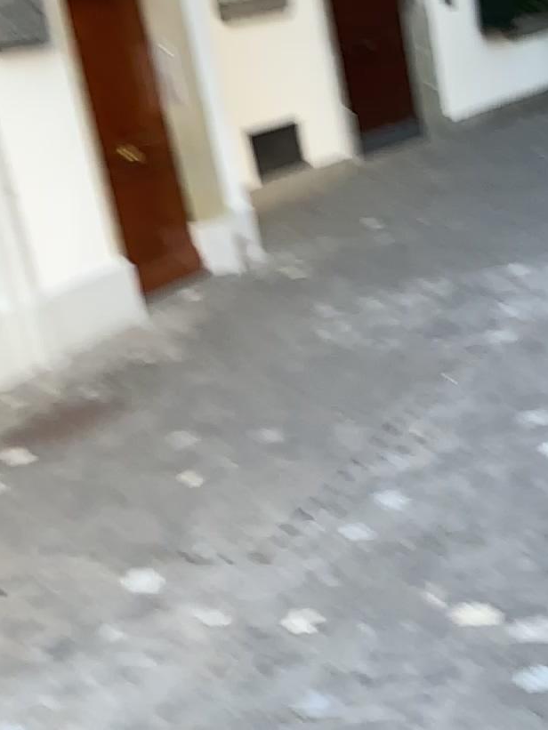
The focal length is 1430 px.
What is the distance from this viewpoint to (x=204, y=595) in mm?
3777

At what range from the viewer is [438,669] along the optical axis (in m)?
2.98

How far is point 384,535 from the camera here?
12.8 ft

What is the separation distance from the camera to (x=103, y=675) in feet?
11.1
